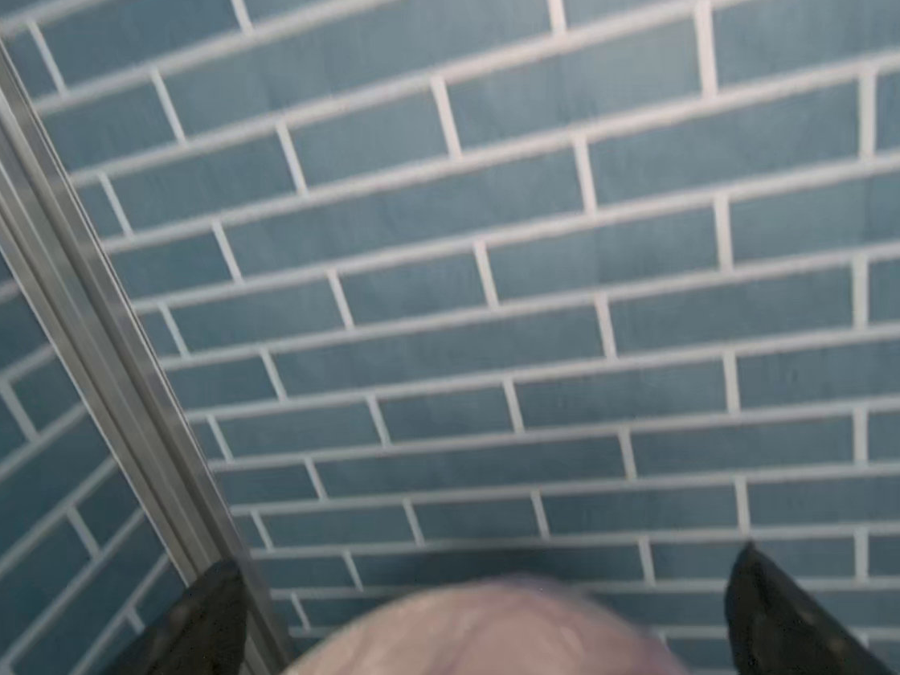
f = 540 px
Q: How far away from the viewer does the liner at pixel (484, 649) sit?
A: 30.1 cm
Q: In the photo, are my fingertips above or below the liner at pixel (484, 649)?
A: above
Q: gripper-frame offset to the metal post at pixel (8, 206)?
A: left: 27.2 cm, down: 2.3 cm, forward: 23.8 cm
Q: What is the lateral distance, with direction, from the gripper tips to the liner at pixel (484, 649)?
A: right: 0.4 cm
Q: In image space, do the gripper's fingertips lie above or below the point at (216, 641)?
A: above
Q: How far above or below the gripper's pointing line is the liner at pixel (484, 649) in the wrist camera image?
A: down: 22.5 cm
